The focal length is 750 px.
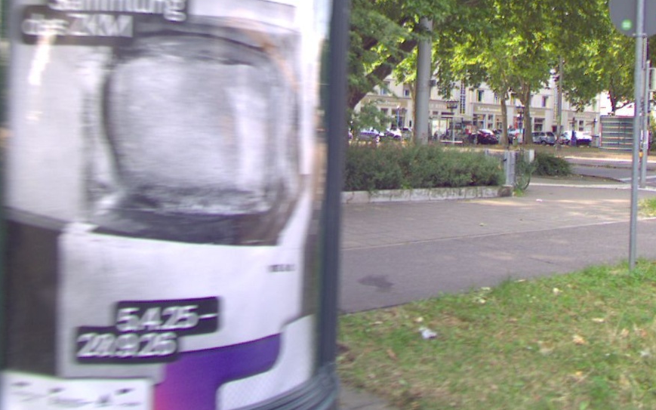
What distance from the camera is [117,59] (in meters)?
2.20

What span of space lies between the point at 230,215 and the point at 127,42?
7.57 metres

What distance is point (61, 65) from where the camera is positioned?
86.9 inches

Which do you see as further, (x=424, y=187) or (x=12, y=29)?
(x=424, y=187)

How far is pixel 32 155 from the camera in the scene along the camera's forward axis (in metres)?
2.23

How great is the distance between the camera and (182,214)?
9540 millimetres

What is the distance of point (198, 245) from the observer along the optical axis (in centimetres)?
752

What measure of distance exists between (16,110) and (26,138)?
86 mm

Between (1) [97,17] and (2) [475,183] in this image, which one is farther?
(2) [475,183]

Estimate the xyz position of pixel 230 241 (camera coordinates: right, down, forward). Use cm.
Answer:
(-104, 37, 791)

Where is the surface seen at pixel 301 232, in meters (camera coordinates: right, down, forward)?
(-0.32, 0.29, 8.71)

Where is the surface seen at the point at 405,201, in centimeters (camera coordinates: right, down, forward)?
(127, -6, 1248)

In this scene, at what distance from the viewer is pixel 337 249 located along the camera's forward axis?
772cm

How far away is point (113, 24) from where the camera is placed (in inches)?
85.1

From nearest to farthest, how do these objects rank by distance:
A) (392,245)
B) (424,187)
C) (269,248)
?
1. (269,248)
2. (392,245)
3. (424,187)

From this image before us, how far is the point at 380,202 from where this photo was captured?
39.8 ft

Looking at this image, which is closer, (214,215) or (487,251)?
(487,251)

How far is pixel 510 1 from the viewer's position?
33.8 metres

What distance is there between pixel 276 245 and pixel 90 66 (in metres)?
5.61

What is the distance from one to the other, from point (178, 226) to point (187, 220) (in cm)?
48

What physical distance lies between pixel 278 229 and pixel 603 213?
618cm

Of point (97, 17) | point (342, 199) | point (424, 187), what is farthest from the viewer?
point (424, 187)

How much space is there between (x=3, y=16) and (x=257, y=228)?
659 cm
